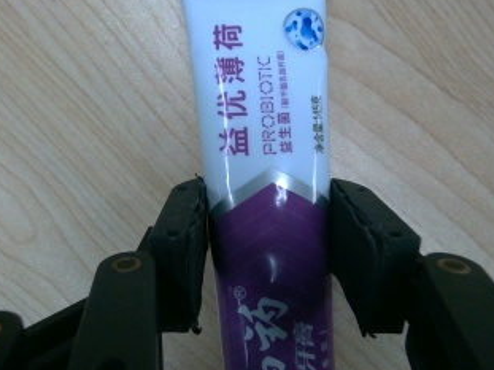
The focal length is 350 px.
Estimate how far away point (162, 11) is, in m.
0.11
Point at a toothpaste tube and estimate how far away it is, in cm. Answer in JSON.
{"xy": [256, 30], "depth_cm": 9.6}
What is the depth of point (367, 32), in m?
0.11
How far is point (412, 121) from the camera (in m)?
0.11
